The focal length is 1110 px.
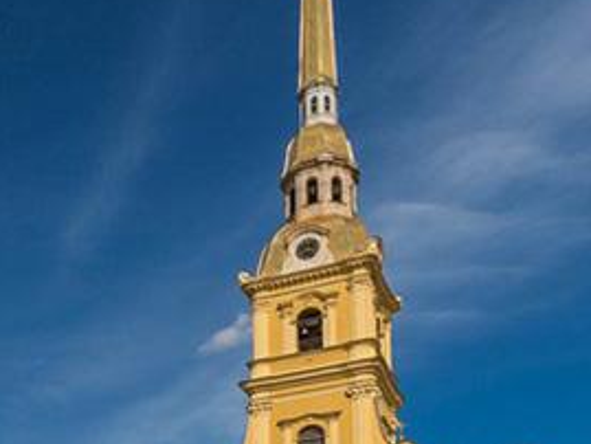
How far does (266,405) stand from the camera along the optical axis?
1981 inches

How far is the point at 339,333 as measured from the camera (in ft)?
165

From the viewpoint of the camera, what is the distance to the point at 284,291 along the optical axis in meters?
52.1

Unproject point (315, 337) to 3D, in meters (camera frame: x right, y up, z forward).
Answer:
(0.80, -5.32, 51.41)

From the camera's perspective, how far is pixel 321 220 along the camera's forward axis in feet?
174

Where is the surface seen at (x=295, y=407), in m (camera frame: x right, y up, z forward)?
(-0.08, -8.30, 49.88)

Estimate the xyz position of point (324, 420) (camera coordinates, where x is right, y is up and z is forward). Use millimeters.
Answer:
(1148, -8729, 49202)

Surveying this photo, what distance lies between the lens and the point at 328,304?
51.2 m

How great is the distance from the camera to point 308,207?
5485 cm

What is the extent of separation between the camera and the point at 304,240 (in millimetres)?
52569

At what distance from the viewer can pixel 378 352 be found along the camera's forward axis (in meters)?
49.8

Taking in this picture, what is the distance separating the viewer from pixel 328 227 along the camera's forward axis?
52423mm
